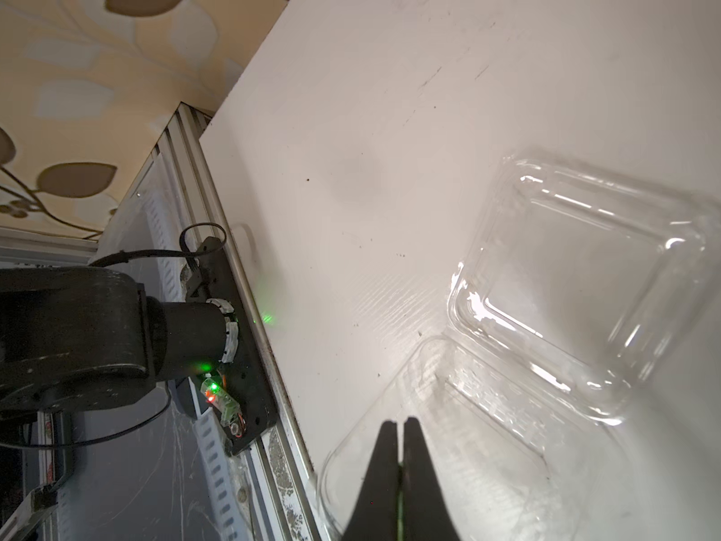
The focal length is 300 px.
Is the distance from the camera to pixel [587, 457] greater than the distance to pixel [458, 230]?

No.

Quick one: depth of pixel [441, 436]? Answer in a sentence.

Judging by eye, pixel [441, 436] is 187 mm from the camera.

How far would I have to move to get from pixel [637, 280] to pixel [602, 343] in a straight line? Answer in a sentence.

The segment joining pixel [637, 280] and pixel [602, 343] has a length of 34 mm.

